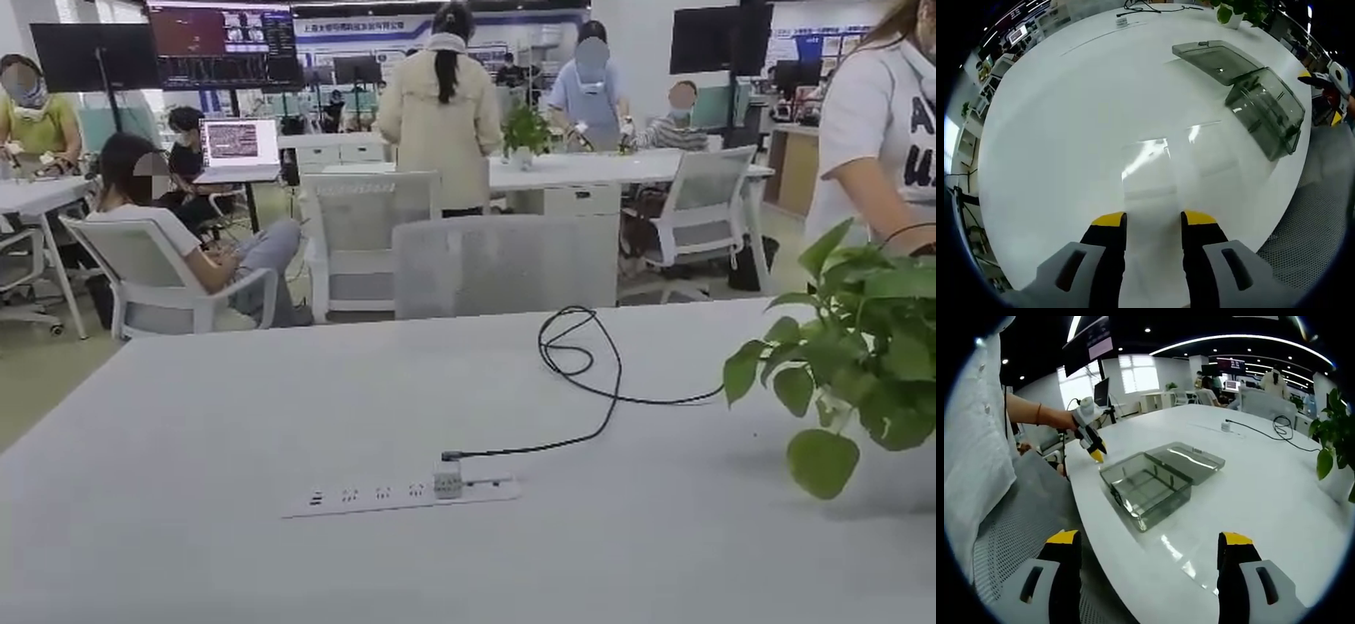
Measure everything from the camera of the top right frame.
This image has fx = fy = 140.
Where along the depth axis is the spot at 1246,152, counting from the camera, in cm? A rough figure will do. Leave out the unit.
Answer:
14
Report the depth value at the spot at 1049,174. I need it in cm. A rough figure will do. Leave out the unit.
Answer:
14
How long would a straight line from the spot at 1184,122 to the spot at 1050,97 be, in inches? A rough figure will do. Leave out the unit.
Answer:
9
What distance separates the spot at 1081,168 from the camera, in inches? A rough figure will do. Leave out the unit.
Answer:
5
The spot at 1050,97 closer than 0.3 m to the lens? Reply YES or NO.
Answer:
YES
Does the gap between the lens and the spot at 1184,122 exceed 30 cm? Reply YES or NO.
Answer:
NO
